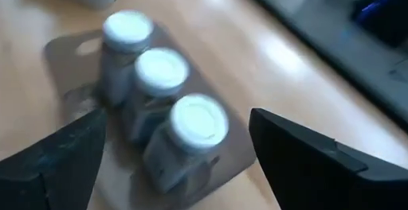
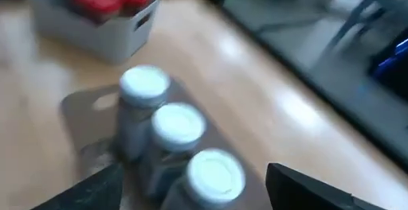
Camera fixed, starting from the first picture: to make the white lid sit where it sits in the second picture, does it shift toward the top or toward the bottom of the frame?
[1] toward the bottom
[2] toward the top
1
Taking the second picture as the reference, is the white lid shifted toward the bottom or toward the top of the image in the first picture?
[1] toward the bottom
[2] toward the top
2
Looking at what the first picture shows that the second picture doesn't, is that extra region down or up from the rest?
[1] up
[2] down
2
